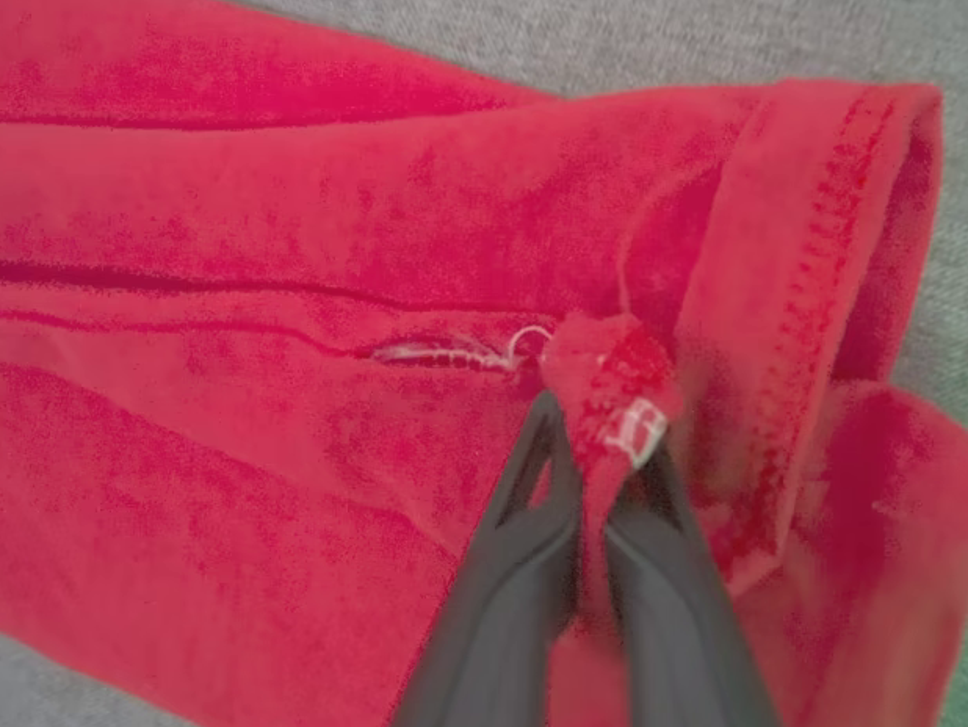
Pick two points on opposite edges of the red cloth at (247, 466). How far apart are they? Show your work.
Actual span ≈ 12.3 cm
Edges: (202, 724), (325, 29)
Span in pixels = √((325 - 202)² + (724 - 29)²) = 706 px
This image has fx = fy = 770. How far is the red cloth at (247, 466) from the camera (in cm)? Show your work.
Distance from the camera = focal length × actual span / span in pixels = 770 × 12.3 / 706 = 13.4 cm
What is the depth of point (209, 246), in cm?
13.5
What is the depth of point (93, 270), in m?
0.140
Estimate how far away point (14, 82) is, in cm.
15.1
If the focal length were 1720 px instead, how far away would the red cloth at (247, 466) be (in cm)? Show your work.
Distance from the camera = focal length × actual span / span in pixels = 1720 × 12.3 / 706 = 30.0 cm
